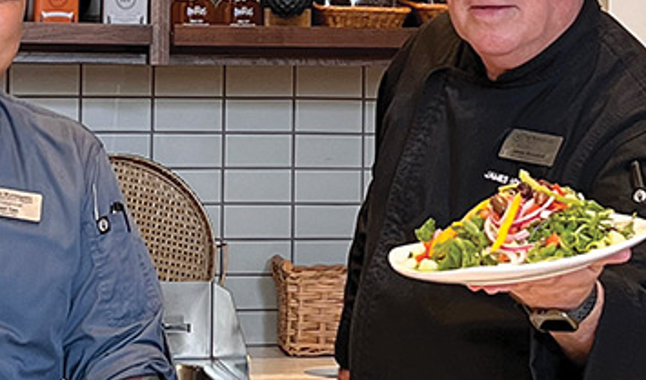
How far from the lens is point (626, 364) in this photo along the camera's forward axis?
1714 mm

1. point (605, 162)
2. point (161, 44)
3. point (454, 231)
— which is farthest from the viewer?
point (161, 44)

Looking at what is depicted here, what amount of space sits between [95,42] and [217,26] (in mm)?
233

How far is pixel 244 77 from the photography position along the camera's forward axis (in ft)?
11.5

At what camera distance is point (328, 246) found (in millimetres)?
3566

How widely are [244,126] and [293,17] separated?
0.39 m

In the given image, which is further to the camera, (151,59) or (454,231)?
(151,59)

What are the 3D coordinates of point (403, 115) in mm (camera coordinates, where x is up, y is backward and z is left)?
(105, -2334, -113)

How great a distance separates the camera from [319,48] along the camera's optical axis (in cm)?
320

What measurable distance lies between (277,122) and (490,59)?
1.39 m

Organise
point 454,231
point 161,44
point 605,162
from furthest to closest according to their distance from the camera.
point 161,44 → point 605,162 → point 454,231

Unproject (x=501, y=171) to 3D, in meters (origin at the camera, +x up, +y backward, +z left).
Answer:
(0.02, -2.14, -0.23)

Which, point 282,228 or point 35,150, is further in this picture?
point 282,228

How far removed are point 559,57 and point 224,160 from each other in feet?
4.85

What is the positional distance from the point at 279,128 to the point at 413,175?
4.40 ft

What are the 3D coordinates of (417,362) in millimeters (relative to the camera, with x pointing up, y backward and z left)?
(-219, -2117, -120)

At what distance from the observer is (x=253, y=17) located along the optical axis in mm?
3189

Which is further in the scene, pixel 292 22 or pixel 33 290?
pixel 292 22

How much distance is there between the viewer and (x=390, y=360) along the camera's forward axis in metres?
2.15

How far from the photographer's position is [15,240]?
82.5 inches

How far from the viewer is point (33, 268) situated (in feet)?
6.87

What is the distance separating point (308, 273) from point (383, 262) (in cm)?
113

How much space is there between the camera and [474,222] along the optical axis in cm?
166
